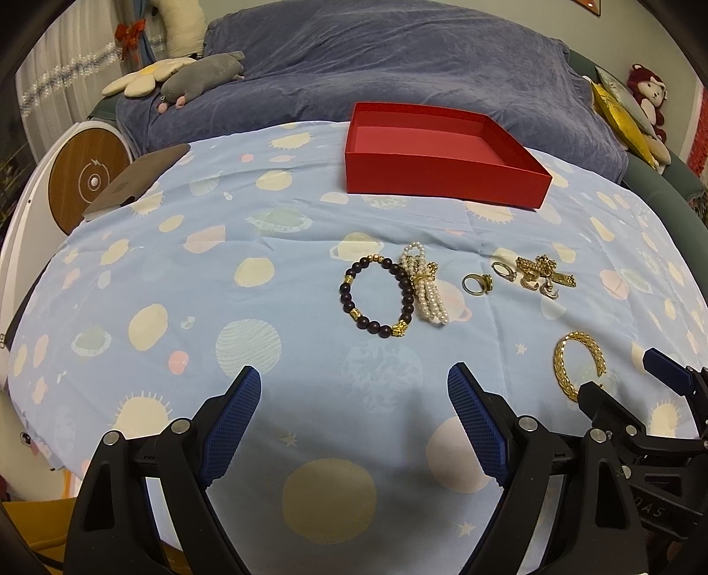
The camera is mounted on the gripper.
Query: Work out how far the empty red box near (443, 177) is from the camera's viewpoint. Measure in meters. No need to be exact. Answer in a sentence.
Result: Along the camera's viewing axis, the empty red box near (443, 177) is 0.26 m out.
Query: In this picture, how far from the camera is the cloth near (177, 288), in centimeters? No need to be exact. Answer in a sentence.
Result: Seen from the camera, the cloth near (177, 288) lies at a depth of 21 cm.
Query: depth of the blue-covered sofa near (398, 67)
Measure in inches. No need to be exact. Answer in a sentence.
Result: The distance between the lens and the blue-covered sofa near (398, 67) is 34 in.
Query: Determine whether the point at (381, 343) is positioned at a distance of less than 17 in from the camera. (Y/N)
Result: Y
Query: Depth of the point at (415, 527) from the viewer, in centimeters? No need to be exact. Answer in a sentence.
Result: The distance between the lens and the point at (415, 527) is 11 cm.
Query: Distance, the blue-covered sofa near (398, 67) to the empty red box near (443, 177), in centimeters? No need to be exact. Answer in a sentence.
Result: The estimated distance from the empty red box near (443, 177) to the blue-covered sofa near (398, 67) is 104 cm.
